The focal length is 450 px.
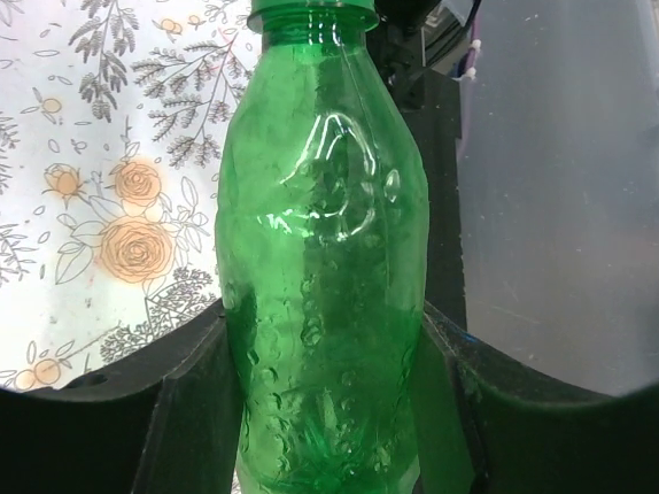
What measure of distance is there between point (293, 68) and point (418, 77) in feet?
1.096

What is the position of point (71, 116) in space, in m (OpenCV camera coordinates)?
(-0.153, -0.077, 0.266)

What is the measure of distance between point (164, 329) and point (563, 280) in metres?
0.365

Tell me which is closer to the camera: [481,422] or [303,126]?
[481,422]

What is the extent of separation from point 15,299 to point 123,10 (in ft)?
0.648

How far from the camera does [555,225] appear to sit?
0.448 m

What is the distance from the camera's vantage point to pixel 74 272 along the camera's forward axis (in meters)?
0.246

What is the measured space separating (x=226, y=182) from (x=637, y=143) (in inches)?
25.08

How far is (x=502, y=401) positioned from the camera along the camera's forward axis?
0.061 metres

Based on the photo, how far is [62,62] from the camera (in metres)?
0.271

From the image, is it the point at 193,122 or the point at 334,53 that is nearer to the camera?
the point at 334,53

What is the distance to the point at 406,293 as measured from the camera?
106 millimetres

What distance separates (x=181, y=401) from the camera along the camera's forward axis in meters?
0.081

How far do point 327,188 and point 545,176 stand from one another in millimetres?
434

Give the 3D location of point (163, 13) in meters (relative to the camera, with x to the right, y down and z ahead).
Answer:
(-0.115, -0.162, 0.311)

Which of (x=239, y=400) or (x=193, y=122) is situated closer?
(x=239, y=400)

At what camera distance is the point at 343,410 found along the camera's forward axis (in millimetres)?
104

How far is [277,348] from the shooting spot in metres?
0.102

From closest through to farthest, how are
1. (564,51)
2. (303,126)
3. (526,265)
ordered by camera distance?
1. (303,126)
2. (526,265)
3. (564,51)

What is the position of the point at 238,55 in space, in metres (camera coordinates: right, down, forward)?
(-0.067, -0.140, 0.329)

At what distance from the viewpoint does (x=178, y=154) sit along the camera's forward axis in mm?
290

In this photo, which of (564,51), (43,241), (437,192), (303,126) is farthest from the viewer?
(564,51)

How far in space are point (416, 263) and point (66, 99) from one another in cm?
25.7
